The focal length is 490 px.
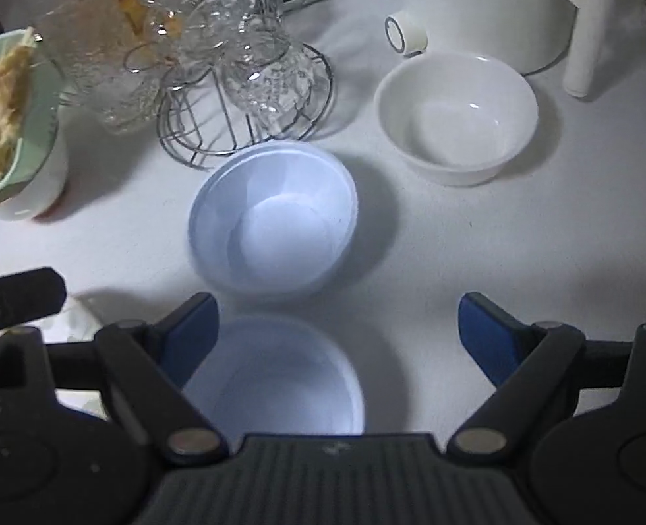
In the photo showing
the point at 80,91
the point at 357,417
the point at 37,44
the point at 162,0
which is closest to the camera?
the point at 357,417

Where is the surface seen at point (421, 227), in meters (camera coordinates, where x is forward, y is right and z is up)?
(0.335, 0.068, 0.023)

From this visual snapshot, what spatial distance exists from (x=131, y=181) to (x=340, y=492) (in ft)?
1.331

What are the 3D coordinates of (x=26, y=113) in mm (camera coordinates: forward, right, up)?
(305, -223, 101)

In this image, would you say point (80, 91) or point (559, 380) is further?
point (80, 91)

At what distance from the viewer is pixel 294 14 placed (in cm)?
47.0

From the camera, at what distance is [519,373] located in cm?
7.5

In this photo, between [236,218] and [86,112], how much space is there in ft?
0.811

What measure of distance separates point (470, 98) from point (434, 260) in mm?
138

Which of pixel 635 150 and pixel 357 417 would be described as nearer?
pixel 357 417

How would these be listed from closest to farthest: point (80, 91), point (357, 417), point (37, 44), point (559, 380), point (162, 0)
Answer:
point (559, 380) → point (357, 417) → point (37, 44) → point (162, 0) → point (80, 91)

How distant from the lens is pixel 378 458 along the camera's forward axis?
0.188ft

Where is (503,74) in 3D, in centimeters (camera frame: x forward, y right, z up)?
(32.7, 13.5, 13.6)

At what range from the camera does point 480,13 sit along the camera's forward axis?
319mm

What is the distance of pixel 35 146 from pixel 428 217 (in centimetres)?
30.6

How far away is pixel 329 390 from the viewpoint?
290 millimetres

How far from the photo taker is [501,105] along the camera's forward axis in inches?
13.39

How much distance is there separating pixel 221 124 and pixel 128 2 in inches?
5.52

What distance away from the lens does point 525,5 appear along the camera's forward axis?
303 millimetres

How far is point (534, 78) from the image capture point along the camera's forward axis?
374 millimetres

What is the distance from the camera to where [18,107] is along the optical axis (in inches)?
11.66

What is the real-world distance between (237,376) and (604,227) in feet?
0.883

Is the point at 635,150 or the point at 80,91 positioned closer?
the point at 635,150
